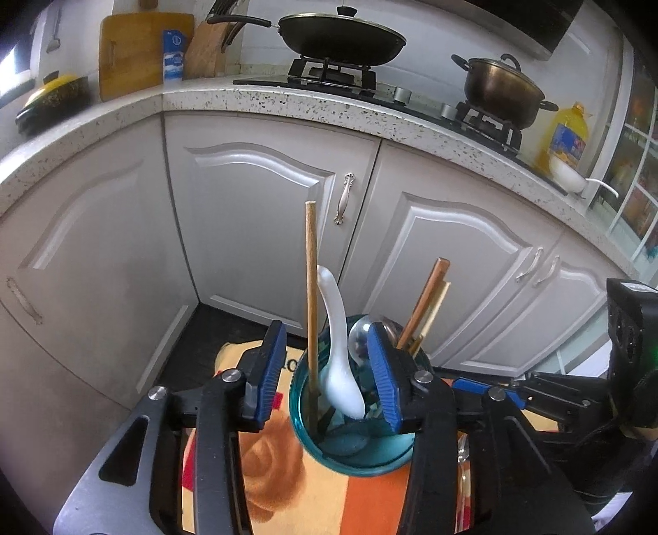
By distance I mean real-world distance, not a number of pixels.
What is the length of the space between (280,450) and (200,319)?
0.716 m

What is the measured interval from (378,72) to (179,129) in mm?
695

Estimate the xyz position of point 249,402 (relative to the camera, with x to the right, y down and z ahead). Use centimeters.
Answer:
(-2.4, 4.2, 7.0)

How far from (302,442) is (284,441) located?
0.393ft

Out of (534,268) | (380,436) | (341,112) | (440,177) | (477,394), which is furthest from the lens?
(534,268)

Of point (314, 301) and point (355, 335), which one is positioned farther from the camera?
point (355, 335)

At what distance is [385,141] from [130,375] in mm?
800

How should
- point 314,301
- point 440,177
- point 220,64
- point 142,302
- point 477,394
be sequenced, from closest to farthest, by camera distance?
point 477,394, point 314,301, point 440,177, point 142,302, point 220,64

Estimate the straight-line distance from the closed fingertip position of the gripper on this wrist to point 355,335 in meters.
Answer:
0.068

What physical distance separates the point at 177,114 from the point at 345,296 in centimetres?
58.3

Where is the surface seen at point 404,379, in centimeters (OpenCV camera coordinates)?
(2.6, 3.6, 7.5)

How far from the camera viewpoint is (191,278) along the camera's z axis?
0.746m

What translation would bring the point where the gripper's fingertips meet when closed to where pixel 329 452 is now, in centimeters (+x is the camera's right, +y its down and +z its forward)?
(0.3, 10.1, 2.2)

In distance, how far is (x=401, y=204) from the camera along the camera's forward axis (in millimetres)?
438

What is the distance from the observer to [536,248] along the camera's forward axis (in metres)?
0.414

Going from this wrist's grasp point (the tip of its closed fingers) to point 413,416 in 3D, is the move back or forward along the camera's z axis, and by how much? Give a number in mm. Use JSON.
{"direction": "back", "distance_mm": 71}

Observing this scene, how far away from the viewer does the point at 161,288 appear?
0.593 meters

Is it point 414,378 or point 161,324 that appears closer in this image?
point 414,378

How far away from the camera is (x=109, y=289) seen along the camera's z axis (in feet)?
1.274

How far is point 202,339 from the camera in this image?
2.533ft

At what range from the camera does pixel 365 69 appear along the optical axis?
50.2cm

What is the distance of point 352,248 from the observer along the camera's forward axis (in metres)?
0.535

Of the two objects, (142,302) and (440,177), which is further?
(142,302)

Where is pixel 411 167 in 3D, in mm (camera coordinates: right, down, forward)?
(144, -172, 386)

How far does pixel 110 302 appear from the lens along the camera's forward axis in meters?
0.397

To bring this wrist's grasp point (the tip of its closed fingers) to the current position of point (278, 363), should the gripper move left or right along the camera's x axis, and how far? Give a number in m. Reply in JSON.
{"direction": "left", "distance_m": 0.019}

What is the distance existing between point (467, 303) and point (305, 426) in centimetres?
55.8
